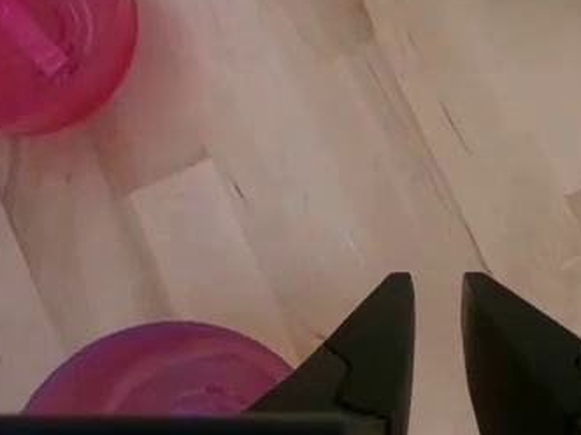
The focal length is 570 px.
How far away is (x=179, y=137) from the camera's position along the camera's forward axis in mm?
272

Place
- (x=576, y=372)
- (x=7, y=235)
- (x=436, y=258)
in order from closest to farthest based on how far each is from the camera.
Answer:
(x=576, y=372)
(x=436, y=258)
(x=7, y=235)

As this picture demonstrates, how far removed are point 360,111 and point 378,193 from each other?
0.130 feet

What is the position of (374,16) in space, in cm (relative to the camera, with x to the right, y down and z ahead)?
(4.0, -9.6, 26.6)

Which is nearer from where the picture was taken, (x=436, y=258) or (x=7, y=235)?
(x=436, y=258)

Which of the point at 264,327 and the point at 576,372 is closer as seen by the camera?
the point at 576,372

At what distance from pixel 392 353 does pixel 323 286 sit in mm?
185

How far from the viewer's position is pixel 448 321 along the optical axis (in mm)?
248

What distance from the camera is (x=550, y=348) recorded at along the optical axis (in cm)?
7.0

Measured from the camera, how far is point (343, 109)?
26.3 centimetres

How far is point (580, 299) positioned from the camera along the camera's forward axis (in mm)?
241

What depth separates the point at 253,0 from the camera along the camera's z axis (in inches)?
10.79

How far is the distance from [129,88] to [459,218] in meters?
0.164

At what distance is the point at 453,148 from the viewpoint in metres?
0.254

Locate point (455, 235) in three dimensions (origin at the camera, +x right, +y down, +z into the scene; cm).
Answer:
(7.5, 0.8, 25.1)

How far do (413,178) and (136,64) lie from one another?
0.140m

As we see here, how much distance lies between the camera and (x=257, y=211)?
26.4 cm

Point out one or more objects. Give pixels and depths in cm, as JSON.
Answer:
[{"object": "purple bowl", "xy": [158, 369], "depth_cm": 25.6}]
